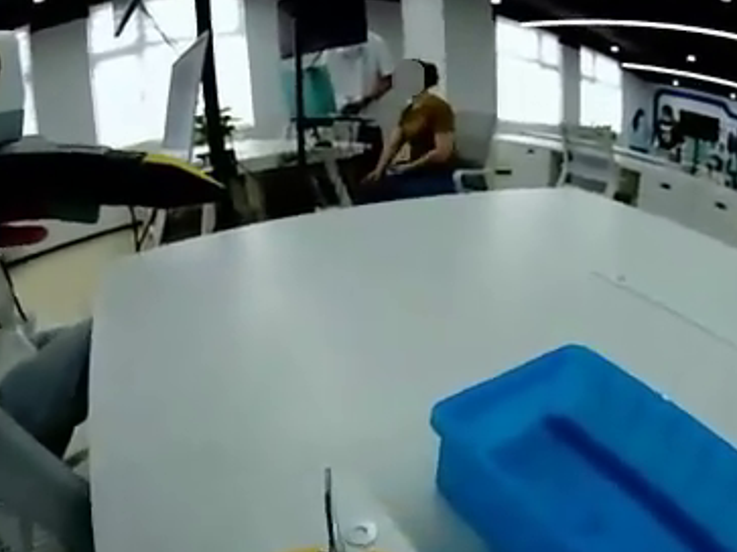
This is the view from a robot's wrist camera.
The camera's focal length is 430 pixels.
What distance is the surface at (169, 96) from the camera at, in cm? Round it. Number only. 87
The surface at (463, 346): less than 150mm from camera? No.
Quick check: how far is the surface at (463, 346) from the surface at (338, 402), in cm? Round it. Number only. 12
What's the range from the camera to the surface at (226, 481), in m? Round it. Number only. 0.21
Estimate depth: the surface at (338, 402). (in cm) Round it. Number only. 28
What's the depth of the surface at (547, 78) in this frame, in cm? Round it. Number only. 499
